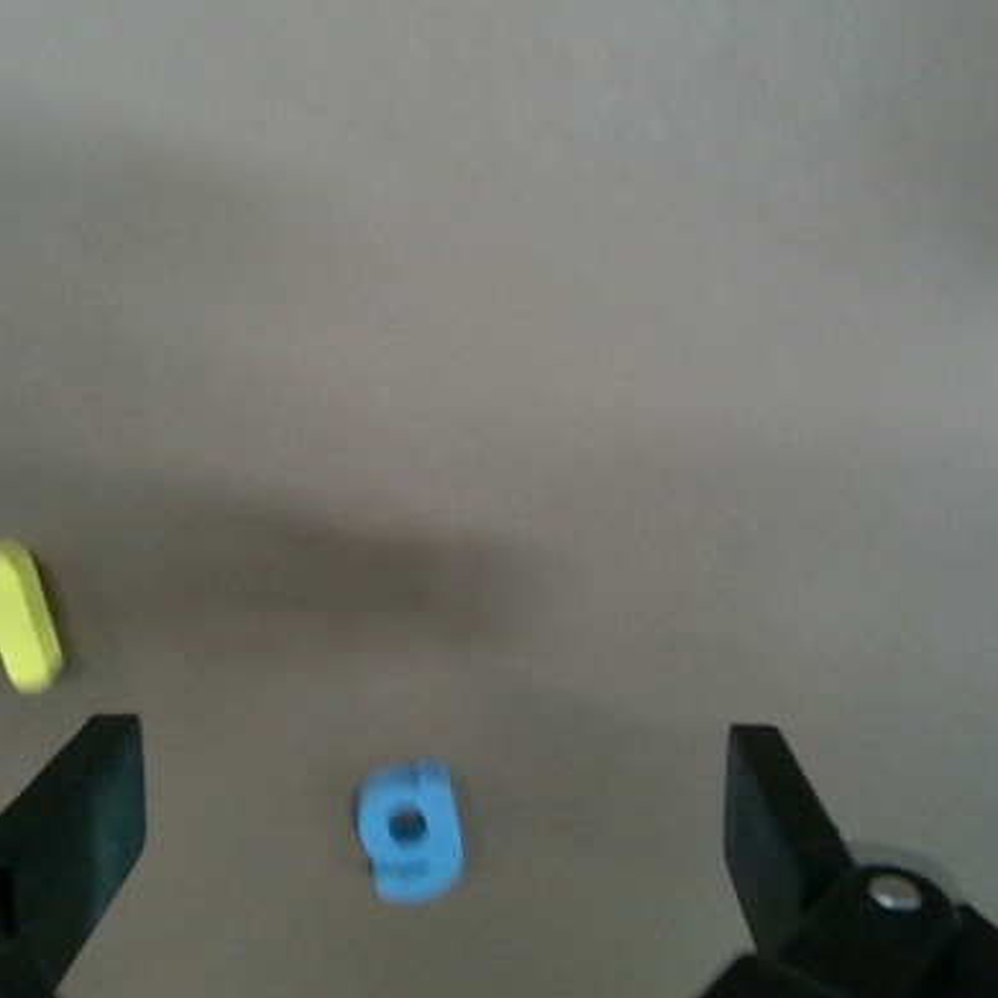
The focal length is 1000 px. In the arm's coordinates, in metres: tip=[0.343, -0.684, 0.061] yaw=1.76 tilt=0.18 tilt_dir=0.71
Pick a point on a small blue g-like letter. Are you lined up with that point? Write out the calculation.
Small blue g-like letter: at (408, 809)
Spot straight below the gripper: (426, 591)
Offset right in the picture: about -0.008 m
Offset up in the picture: about -0.057 m
Picture right, in the arm's axes = (cos(yaw), sin(yaw)) = (cos(1.76), sin(1.76)) = (-0.188, 0.982)
Picture up, in the arm's axes = (-sin(yaw), cos(yaw)) = (-0.982, -0.188)
Move = offset right * picture right + offset up * picture up = -0.008 * (-0.188, 0.982) + (-0.057) * (-0.982, -0.188) = (0.057, 0.003) m
New position = tip + move = (0.343, -0.684) + (0.057, 0.003) = (0.400, -0.681) m
Length of the move = sqrt(0.057^2 + 0.003^2) = 0.057 m
Lined up (within 0.02 m)? 0.057 >= 0.02, so no
